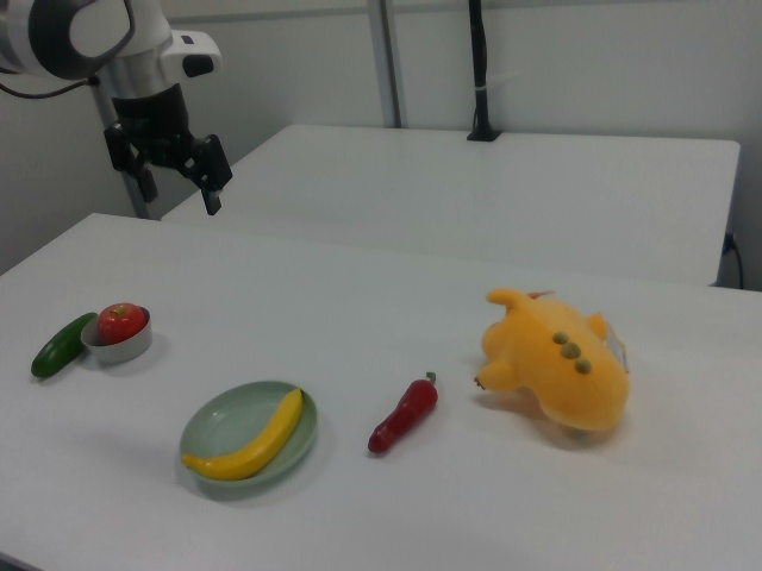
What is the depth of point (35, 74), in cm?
66.7
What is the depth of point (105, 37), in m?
0.663
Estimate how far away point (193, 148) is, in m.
0.829
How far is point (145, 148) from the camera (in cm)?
83.7
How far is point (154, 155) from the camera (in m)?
0.850
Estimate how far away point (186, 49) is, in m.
0.764
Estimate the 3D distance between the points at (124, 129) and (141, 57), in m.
0.101
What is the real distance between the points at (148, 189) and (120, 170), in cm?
3.9
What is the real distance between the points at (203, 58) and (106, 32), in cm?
12.7
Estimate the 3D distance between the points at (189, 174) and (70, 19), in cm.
24.1
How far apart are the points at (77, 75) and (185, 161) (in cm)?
19.0
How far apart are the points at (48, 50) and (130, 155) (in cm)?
26.7
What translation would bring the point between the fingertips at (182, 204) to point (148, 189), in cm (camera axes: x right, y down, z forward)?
-4.3, -1.8, -0.1
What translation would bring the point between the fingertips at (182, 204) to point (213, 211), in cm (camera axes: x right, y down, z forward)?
4.4, 1.1, -2.1
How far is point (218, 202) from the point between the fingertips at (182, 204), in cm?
5.6
